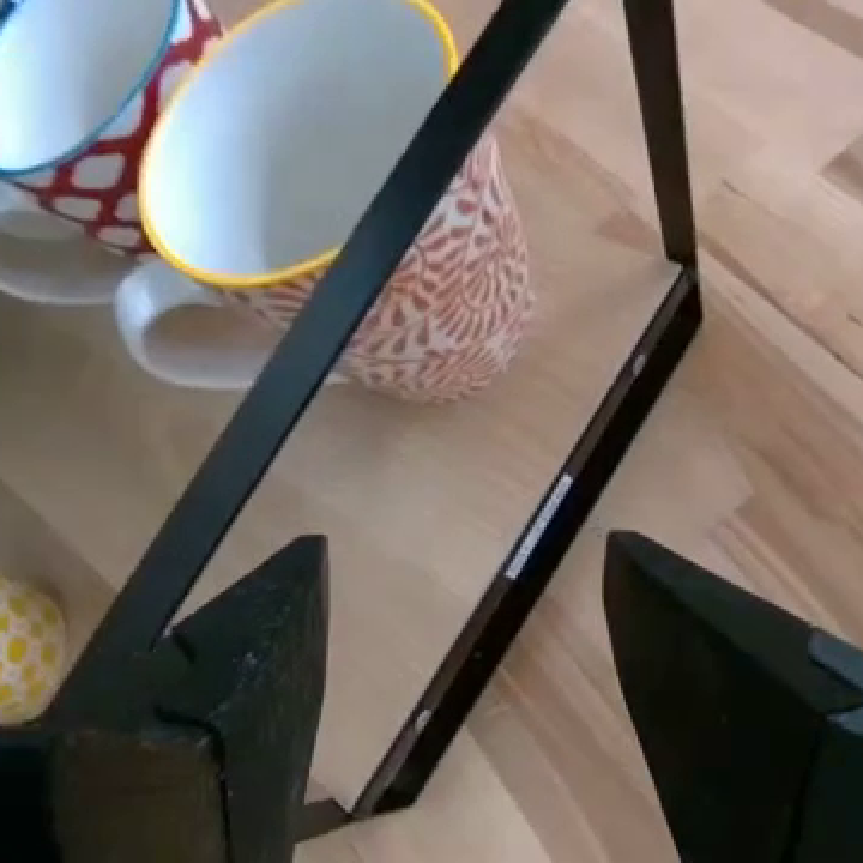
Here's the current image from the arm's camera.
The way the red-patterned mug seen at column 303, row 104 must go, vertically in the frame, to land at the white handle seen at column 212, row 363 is down.
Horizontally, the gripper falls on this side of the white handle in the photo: right
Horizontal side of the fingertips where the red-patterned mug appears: left
